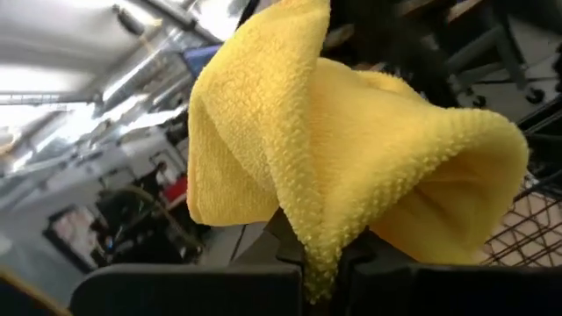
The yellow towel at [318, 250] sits 7.1 centimetres from the camera.
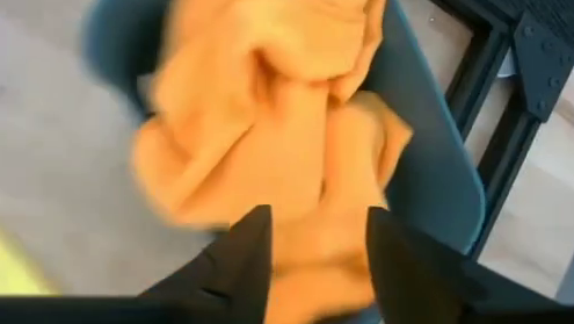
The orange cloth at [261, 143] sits 17.9 centimetres from the camera.
